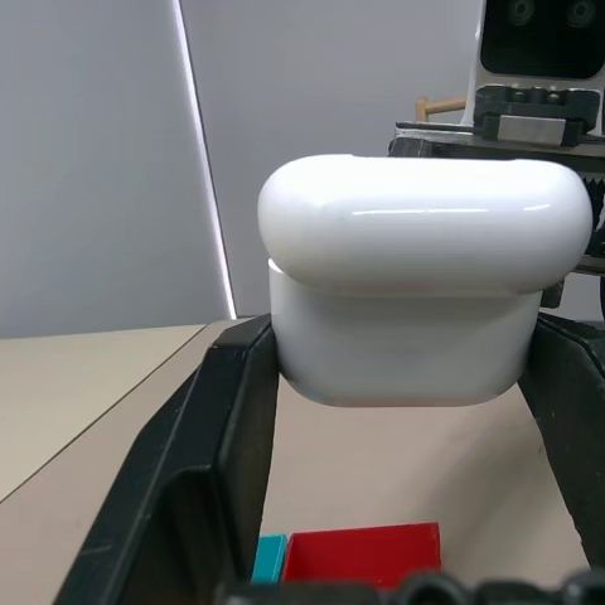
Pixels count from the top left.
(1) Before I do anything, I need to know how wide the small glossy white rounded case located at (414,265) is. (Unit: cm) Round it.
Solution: 5 centimeters.
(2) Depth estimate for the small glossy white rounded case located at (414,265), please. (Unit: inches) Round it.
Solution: 3 inches.
